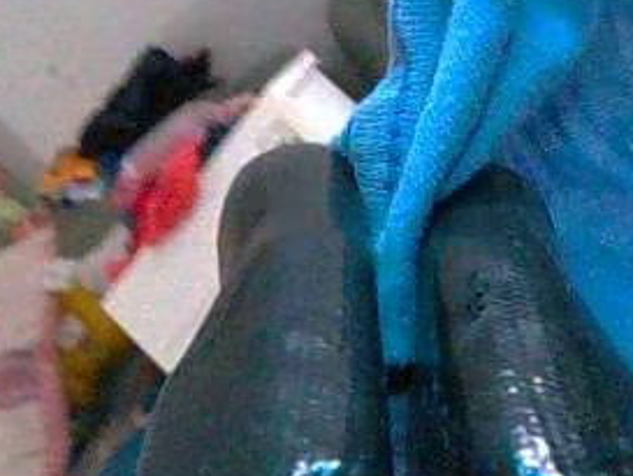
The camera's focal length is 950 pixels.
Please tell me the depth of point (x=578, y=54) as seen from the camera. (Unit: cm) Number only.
9.0
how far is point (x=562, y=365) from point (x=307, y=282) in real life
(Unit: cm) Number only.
1.9
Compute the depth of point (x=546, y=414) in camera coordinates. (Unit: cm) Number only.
6.2
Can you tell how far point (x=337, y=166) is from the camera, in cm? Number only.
8.4
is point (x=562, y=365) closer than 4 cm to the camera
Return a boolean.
False
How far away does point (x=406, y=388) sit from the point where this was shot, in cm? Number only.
7.8
